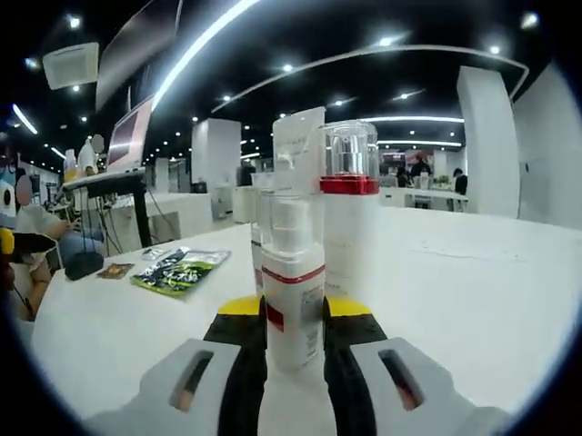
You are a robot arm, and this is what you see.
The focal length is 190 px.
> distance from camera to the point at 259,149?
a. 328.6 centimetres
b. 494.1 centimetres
b.
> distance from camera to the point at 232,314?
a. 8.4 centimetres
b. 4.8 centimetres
a.
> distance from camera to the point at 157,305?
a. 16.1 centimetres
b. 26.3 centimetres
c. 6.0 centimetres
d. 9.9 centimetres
a.
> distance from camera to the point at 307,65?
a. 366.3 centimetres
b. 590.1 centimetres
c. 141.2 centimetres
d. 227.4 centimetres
d.
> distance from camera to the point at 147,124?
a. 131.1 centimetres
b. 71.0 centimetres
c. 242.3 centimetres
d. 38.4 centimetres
d.
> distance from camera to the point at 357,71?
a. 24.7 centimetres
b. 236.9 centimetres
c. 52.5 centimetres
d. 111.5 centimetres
b.
